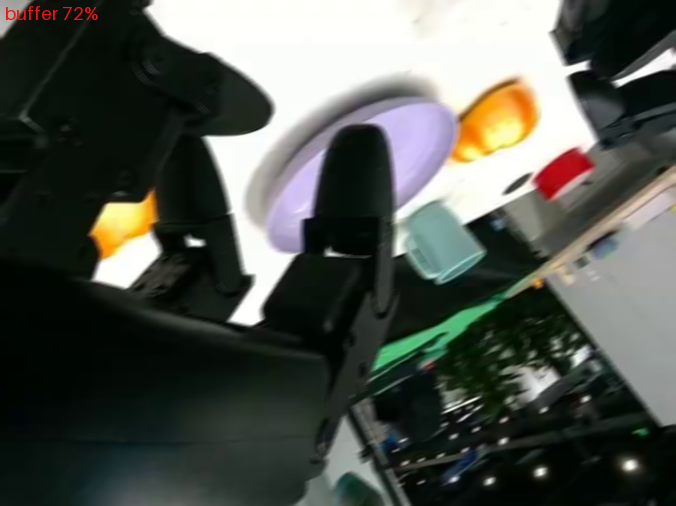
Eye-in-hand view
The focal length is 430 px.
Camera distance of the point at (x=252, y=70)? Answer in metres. About 0.23 m
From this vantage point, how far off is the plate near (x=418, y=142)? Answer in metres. About 0.40 m
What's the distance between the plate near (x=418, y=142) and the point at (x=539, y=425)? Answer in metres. About 4.78 m
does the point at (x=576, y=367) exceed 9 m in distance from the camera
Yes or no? No
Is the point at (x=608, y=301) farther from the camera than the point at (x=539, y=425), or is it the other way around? The point at (x=539, y=425)
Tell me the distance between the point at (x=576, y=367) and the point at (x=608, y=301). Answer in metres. About 2.00 m
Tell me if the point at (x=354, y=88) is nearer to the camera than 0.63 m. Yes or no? Yes
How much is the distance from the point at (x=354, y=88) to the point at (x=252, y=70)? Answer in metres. About 0.08 m
